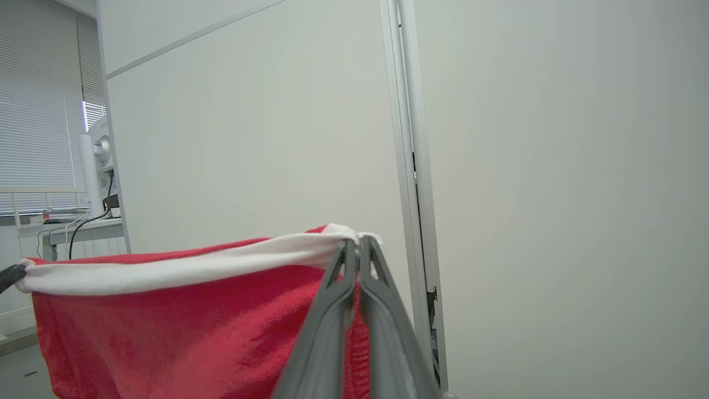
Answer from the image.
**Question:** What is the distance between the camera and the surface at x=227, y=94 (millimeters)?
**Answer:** 778 millimeters

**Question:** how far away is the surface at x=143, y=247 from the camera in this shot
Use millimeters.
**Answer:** 935 millimeters

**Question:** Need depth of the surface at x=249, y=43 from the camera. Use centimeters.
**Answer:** 74.0 centimeters

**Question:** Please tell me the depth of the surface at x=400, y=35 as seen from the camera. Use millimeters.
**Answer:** 608 millimeters

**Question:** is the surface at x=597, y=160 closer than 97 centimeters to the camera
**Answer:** yes

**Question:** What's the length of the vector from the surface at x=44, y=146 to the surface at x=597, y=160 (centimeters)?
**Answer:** 302.7 centimeters

